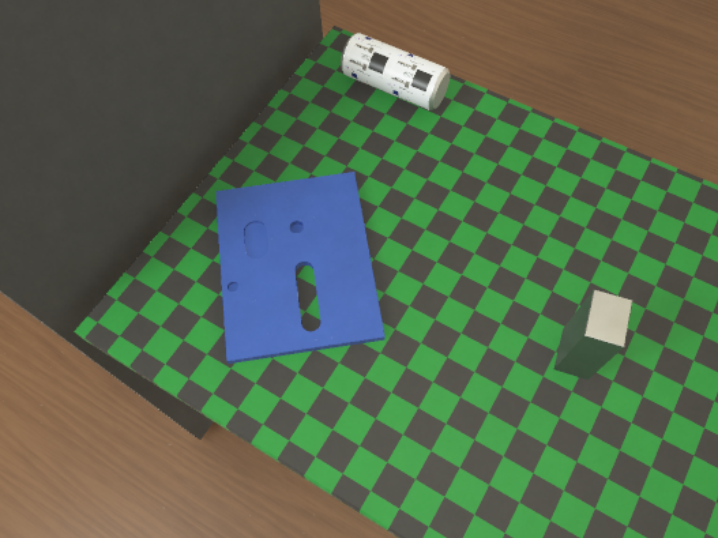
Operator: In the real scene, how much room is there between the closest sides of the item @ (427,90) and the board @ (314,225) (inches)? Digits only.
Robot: 5
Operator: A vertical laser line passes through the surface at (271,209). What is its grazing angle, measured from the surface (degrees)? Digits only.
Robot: 90
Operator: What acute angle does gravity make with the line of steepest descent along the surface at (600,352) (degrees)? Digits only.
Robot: 0
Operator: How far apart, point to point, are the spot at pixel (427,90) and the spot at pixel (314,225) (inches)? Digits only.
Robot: 9
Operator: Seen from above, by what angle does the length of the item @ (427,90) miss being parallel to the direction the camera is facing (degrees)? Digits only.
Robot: 57
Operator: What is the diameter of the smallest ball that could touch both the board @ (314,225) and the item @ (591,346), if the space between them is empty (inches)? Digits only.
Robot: 7
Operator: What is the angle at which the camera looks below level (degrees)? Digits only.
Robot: 62
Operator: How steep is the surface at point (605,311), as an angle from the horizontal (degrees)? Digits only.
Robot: 0
